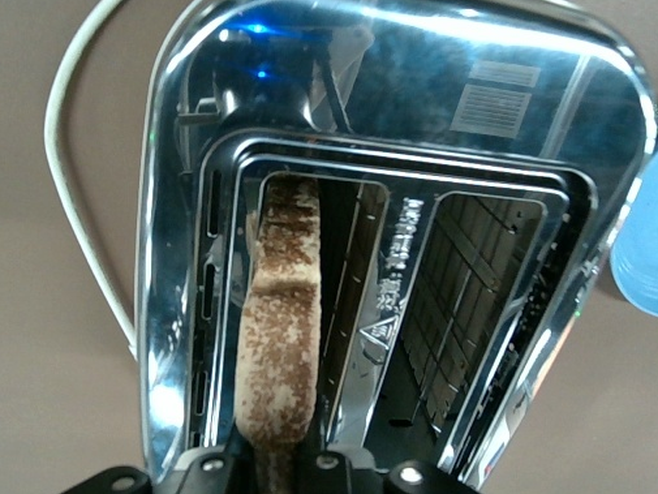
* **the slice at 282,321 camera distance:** 5.1 in
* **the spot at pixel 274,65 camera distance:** 4.9 in
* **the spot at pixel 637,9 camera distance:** 12.3 in
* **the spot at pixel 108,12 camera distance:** 10.5 in
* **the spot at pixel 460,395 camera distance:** 8.1 in
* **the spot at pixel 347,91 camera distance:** 5.1 in
